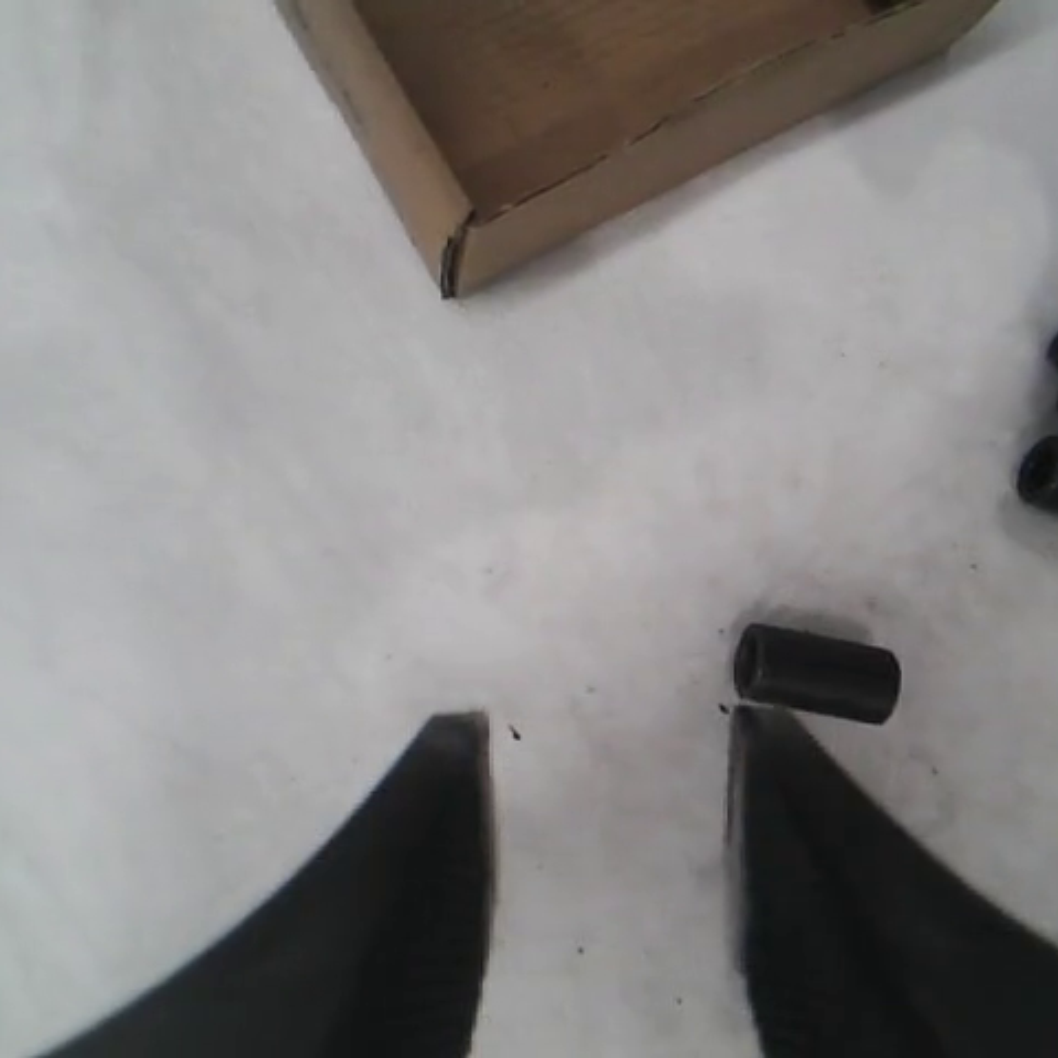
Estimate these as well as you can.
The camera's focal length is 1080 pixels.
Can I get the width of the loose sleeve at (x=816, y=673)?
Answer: 1.8 centimetres or so.
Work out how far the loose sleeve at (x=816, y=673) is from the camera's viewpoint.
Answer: Around 24.7 centimetres.
